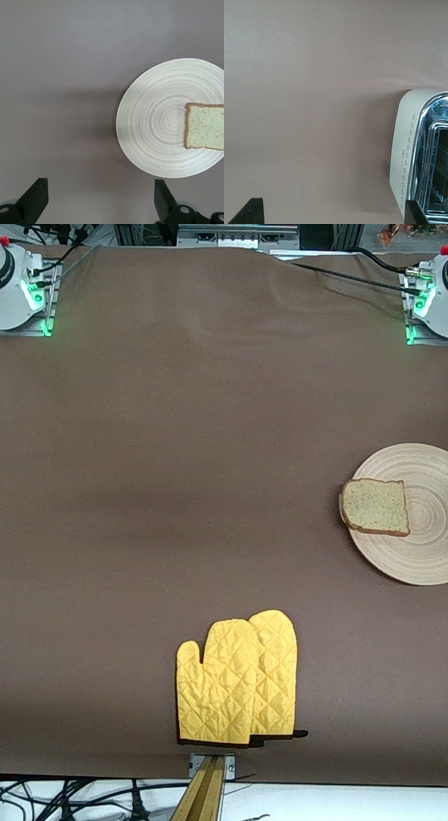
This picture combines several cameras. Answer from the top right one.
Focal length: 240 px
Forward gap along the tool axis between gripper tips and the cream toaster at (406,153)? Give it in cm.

23.9 cm

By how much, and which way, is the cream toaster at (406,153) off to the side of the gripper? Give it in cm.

right: 10.5 cm

